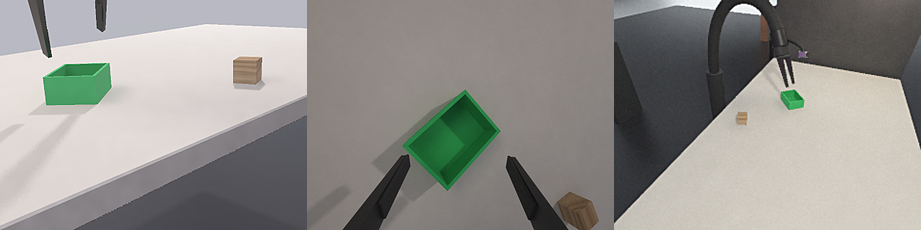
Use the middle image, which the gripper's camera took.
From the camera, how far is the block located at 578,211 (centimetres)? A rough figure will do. 22 cm.
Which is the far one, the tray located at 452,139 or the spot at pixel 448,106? The tray located at 452,139.
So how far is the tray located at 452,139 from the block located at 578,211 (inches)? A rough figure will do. 9 in.
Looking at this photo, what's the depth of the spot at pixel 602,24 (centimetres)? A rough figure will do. 33 cm.
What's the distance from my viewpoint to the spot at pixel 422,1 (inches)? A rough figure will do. 8 in.
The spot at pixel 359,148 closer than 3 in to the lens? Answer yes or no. No.
